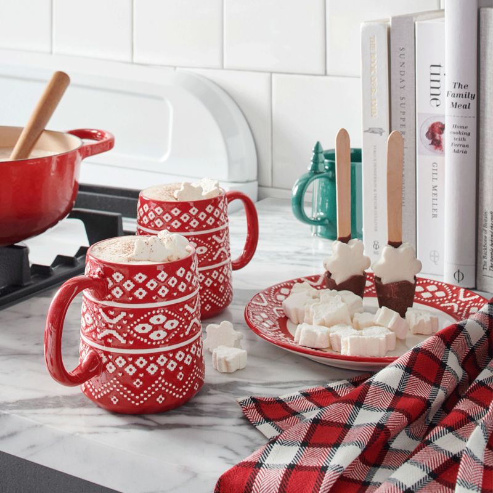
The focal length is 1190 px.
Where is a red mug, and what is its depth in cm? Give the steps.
Pixel: (132, 334)
Edge pixels: (97, 243), (144, 412)
Apparent size = √((144 − 97)² + (412 − 243)²) = 175 px
Physical size ≈ 12.4 cm
Depth = focal length × physical size ÷ apparent size = 1190 × 12.4 ÷ 175 = 84.3 cm
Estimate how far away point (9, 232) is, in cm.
104.9
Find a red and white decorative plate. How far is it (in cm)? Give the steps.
Pixel: (424, 297)
Edge pixels: (248, 325), (487, 301)
Apparent size = √((487 − 248)² + (325 − 301)²) = 240 px
Physical size ≈ 20.0 cm
Depth = focal length × physical size ÷ apparent size = 1190 × 20.0 ÷ 240 = 99.2 cm
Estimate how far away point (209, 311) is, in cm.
101.1
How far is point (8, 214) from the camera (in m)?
1.035
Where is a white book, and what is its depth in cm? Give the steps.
Pixel: (430, 145)
Edge pixels: (430, 20), (430, 273)
Apparent size = 273 − 20 = 253 px
Physical size ≈ 23.3 cm
Depth = focal length × physical size ÷ apparent size = 1190 × 23.3 ÷ 253 = 109.6 cm
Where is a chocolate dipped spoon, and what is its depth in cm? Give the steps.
Pixel: (395, 251)
Edge pixels: (395, 130), (400, 315)
Apparent size = √((400 − 395)² + (315 − 130)²) = 185 px
Physical size ≈ 15.0 cm
Depth = focal length × physical size ÷ apparent size = 1190 × 15.0 ÷ 185 = 96.5 cm
